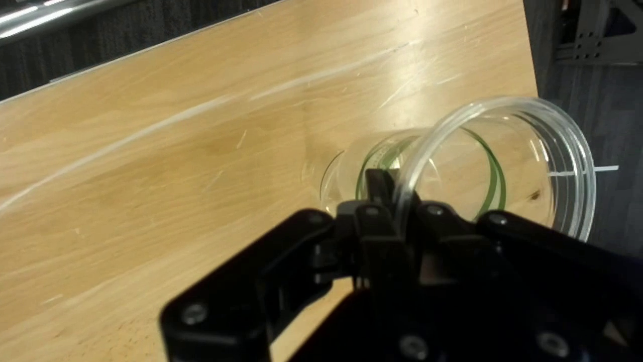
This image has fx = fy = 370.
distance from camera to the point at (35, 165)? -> 0.304 m
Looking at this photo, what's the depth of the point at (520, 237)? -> 0.112 m
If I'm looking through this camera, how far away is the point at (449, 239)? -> 0.104 m
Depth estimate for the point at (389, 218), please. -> 0.122 m
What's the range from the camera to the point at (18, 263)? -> 0.312 m
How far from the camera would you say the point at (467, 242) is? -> 0.102 m
